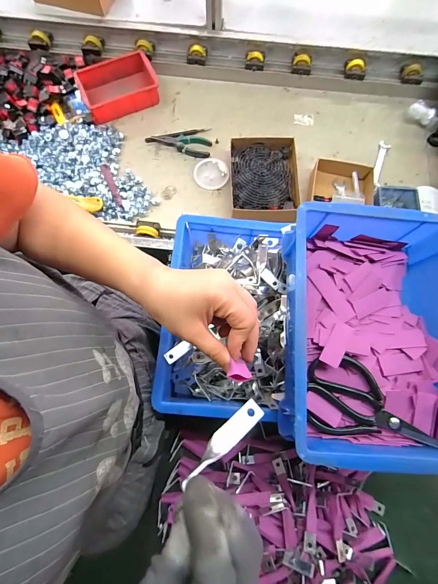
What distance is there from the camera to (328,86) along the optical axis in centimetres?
81.5

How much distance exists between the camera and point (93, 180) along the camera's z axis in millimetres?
718

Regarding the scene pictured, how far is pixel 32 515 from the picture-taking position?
0.187 meters

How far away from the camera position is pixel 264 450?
0.504m

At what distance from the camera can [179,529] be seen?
0.176 m

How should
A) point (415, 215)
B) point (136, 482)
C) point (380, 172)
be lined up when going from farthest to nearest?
point (380, 172) > point (136, 482) > point (415, 215)

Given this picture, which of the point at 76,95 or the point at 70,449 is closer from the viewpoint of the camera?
the point at 70,449

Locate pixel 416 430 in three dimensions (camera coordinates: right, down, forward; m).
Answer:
(0.230, 0.161, 0.335)

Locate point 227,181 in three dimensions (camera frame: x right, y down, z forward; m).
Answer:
(0.023, -0.285, 0.742)

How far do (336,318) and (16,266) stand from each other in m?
0.347

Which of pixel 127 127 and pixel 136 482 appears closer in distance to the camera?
pixel 136 482

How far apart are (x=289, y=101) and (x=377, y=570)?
1046mm

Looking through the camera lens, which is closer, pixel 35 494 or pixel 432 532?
pixel 35 494

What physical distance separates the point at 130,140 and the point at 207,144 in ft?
0.682

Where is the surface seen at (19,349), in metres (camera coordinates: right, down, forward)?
(-0.134, 0.039, 0.194)

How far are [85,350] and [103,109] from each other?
74.7 cm

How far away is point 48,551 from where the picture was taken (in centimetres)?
19.3

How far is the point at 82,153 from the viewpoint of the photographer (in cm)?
74.5

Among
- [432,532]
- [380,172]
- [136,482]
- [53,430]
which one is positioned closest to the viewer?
[53,430]

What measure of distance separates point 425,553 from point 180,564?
534 mm

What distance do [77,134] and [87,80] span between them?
0.166m

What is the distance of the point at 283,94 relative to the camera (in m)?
0.821

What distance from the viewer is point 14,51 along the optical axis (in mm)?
813
